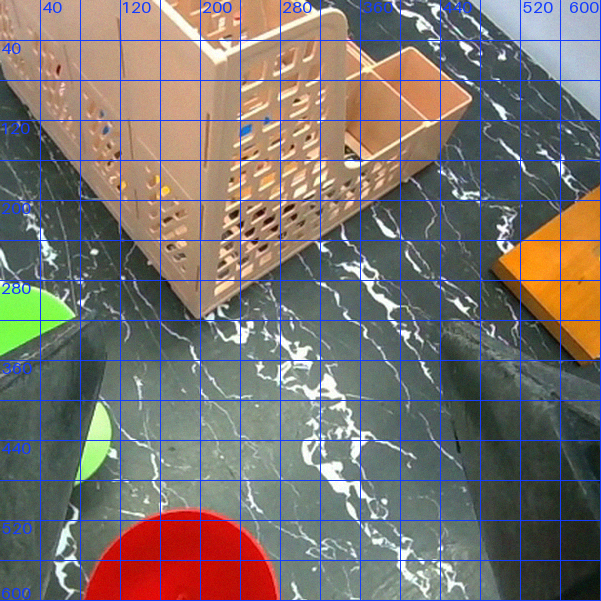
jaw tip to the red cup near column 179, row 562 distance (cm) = 22
